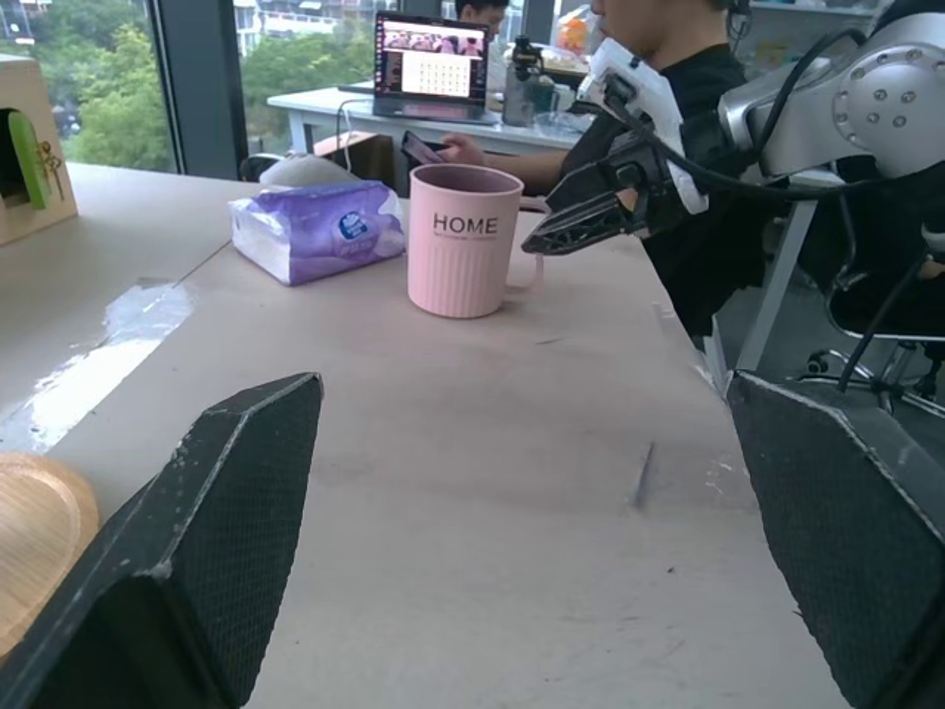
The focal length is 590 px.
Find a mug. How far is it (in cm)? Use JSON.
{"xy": [461, 238], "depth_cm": 37.3}
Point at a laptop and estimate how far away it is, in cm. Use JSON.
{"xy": [431, 55], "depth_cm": 136.9}
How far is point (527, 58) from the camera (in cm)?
131.0
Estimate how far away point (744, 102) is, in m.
0.33
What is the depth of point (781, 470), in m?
0.09
